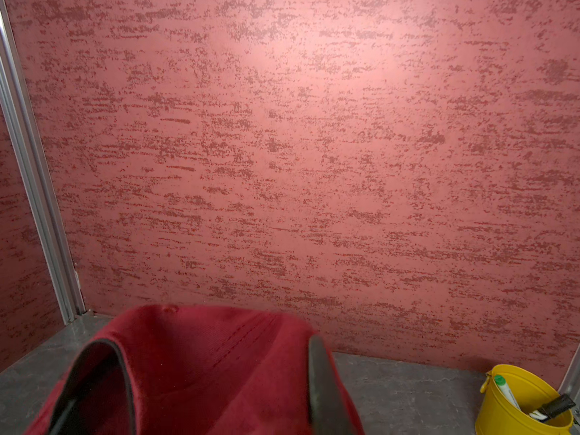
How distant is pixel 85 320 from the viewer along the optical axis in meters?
0.675

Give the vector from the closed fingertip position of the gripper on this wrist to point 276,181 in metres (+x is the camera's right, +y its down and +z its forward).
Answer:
(-0.032, -0.115, 0.386)

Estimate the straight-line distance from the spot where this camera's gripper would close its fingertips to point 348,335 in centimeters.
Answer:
52.1

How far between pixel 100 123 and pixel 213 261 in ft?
1.169

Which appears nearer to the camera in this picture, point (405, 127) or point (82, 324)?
point (405, 127)

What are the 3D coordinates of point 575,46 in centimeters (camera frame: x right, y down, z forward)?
(42.2, -23.4, 32.5)

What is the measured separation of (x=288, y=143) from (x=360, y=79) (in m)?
0.158

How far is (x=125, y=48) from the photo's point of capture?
47.3 cm

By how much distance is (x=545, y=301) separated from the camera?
1.446 feet

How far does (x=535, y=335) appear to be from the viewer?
0.464 metres

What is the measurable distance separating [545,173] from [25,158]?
1026mm

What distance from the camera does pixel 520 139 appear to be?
0.372 meters

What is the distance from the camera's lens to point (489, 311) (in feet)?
1.534

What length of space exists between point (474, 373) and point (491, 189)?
0.383 meters

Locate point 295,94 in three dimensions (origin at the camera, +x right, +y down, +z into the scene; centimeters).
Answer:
(1.1, -20.1, 42.5)

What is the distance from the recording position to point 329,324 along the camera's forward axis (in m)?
0.560

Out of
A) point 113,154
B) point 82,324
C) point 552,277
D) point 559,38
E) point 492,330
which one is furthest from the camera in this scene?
point 82,324

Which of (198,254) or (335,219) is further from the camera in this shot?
(198,254)

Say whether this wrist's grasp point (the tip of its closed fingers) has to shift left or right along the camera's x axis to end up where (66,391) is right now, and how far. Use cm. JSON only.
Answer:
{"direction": "left", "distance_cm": 8.1}

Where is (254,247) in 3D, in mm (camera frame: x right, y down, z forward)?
(-75, 61, 542)

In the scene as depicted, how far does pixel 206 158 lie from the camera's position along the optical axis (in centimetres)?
50.2

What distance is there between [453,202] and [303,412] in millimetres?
468

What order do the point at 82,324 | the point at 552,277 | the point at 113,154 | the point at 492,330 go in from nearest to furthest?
1. the point at 552,277
2. the point at 492,330
3. the point at 113,154
4. the point at 82,324

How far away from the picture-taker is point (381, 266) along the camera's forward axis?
488 millimetres

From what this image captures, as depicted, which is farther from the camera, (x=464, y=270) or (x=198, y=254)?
(x=198, y=254)

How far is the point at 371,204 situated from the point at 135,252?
56.8 cm

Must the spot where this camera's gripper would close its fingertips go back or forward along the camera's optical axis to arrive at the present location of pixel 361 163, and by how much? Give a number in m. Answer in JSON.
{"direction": "forward", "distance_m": 0.340}
